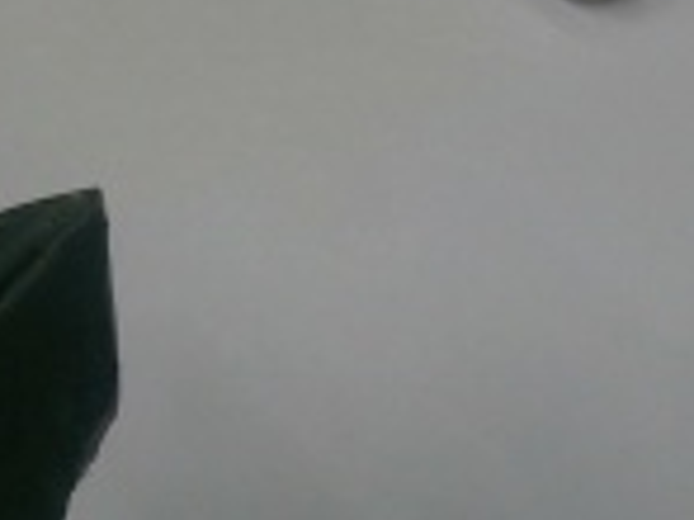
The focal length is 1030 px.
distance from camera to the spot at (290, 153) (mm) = 207
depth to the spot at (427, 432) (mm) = 163
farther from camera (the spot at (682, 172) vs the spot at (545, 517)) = spot at (682, 172)
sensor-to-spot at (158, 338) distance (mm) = 178
